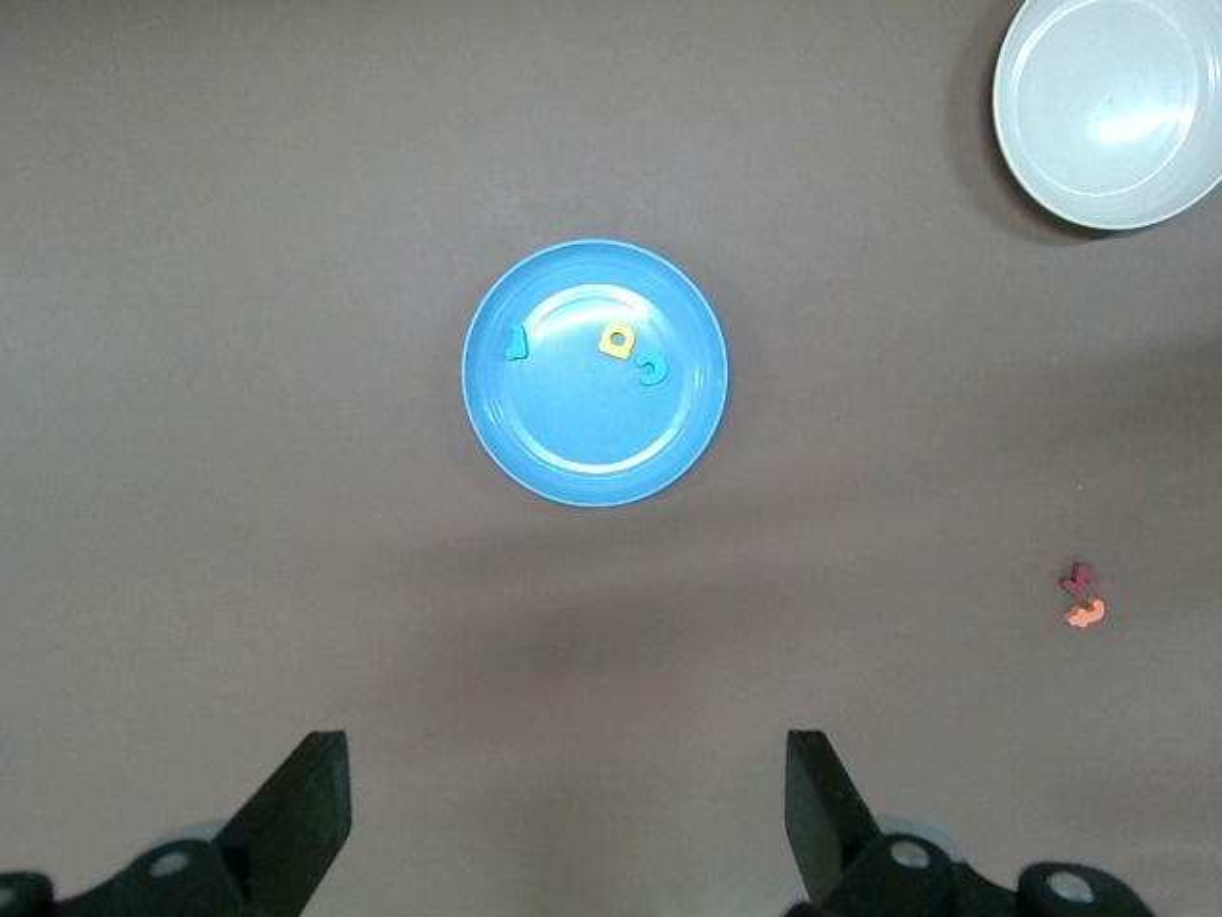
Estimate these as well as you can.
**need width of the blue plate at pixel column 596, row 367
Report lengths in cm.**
19.7

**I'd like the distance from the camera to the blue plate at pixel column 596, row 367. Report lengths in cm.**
56.9

